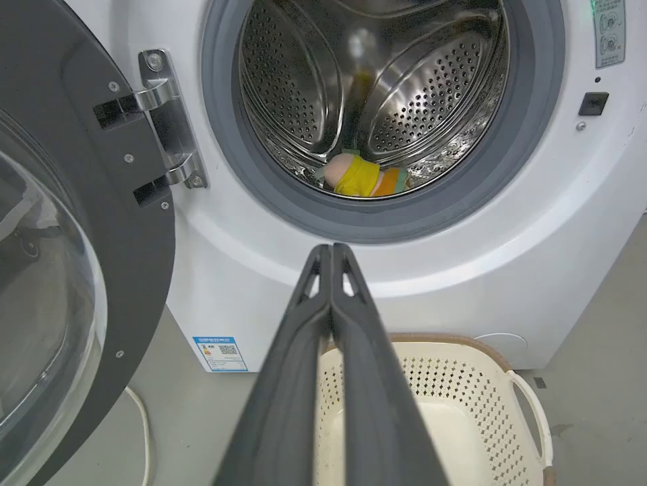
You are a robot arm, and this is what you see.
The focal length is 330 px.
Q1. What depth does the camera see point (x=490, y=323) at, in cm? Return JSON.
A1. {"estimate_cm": 48}

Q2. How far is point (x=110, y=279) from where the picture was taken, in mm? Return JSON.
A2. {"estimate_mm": 301}

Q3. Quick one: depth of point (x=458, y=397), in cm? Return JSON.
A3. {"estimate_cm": 54}

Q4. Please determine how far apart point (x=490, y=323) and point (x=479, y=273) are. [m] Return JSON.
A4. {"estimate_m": 0.11}

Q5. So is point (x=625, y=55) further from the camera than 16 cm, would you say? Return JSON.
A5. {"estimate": true}

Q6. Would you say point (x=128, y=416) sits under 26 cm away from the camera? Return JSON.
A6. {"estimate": false}

